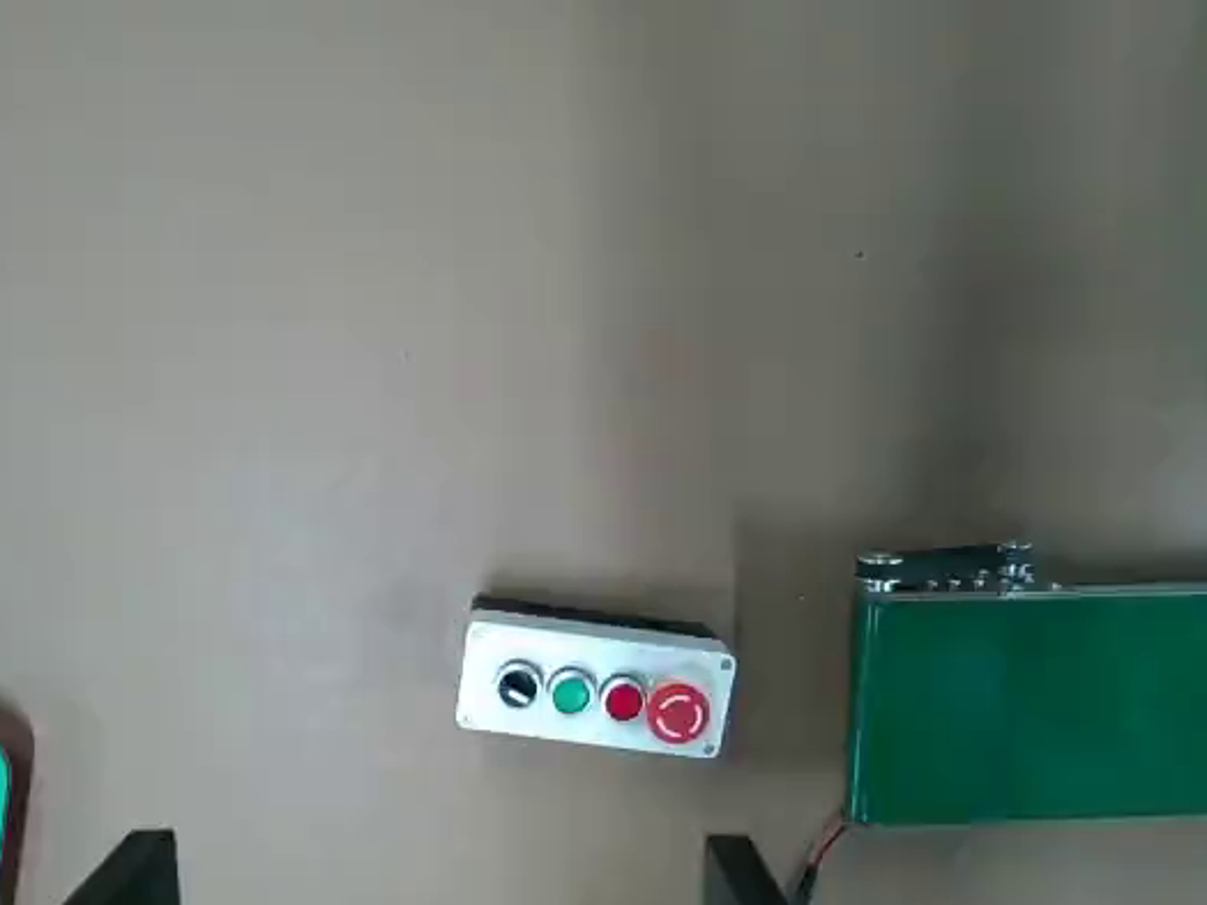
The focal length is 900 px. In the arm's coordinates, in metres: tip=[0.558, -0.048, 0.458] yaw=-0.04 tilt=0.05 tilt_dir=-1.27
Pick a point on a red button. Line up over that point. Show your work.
Red button: at (678, 705)
Going straight down, the gripper lands at: (482, 515)
Error right in the picture: about 0.119 m
Error up in the picture: about -0.106 m
Picture right, in the arm's axes = (cos(yaw), sin(yaw)) = (cos(-0.04), sin(-0.04)) = (0.999, -0.040)
Picture up, in the arm's axes = (-sin(yaw), cos(yaw)) = (0.040, 0.999)
Move = error right * picture right + error up * picture up = 0.119 * (0.999, -0.040) + (-0.106) * (0.040, 0.999) = (0.115, -0.111) m
Goal = tip + move = (0.558, -0.048) + (0.115, -0.111) = (0.673, -0.159) m
Distance to move = sqrt(0.115^2 + (-0.111)^2) = 0.160 m
Lined up before moving (within 0.02 m)? 0.160 >= 0.02, so no
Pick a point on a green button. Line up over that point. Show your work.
Green button: at (570, 694)
Going straight down, the gripper lands at: (482, 515)
Error right in the picture: about 0.054 m
Error up in the picture: about -0.102 m
Picture right, in the arm's axes = (cos(yaw), sin(yaw)) = (cos(-0.04), sin(-0.04)) = (0.999, -0.040)
Picture up, in the arm's axes = (-sin(yaw), cos(yaw)) = (0.040, 0.999)
Move = error right * picture right + error up * picture up = 0.054 * (0.999, -0.040) + (-0.102) * (0.040, 0.999) = (0.050, -0.104) m
Goal = tip + move = (0.558, -0.048) + (0.050, -0.104) = (0.608, -0.152) m
Distance to move = sqrt(0.050^2 + (-0.104)^2) = 0.115 m
Lined up before moving (within 0.02 m)? 0.115 >= 0.02, so no
